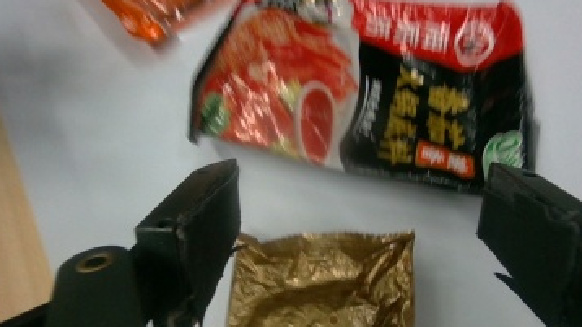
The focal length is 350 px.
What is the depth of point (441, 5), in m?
0.242
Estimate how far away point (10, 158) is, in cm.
24.6
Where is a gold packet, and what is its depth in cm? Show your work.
Position in the image: (321, 303)
Edges: (231, 297), (412, 297)
Apparent size = 412 - 231 = 181 px
Actual size ~ 8.2 cm
Distance = focal length * actual size / apparent size = 350 * 8.2 / 181 = 15.9 cm
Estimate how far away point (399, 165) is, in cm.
18.9
